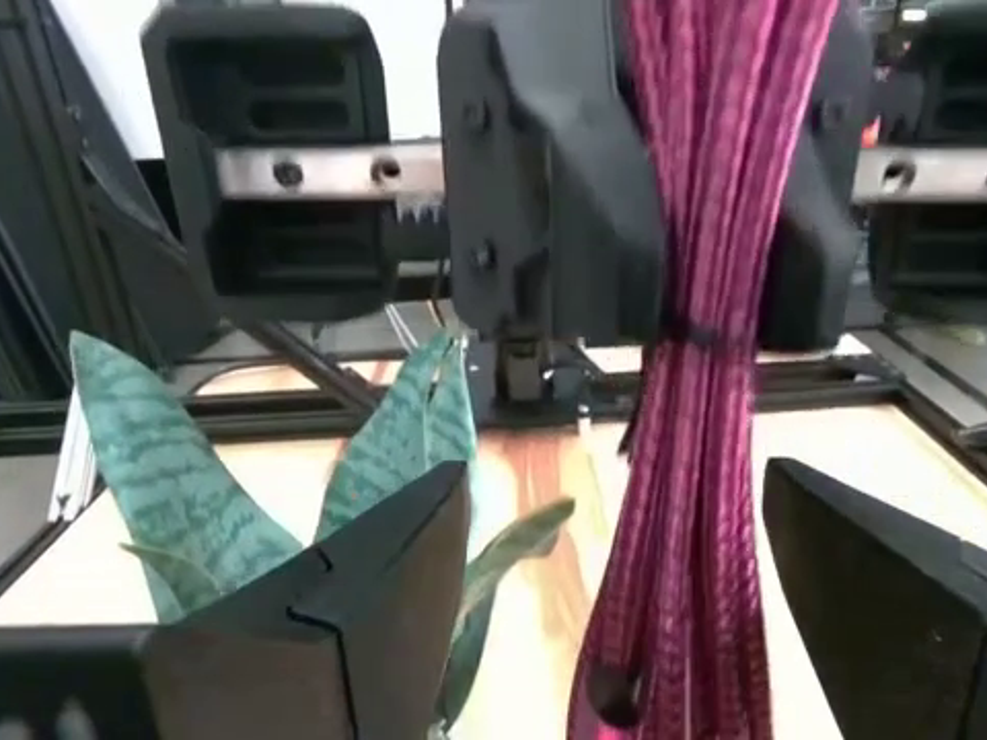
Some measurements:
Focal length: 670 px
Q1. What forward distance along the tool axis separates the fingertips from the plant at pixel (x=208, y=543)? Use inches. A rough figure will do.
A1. 3

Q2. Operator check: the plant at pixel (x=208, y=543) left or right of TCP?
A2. left

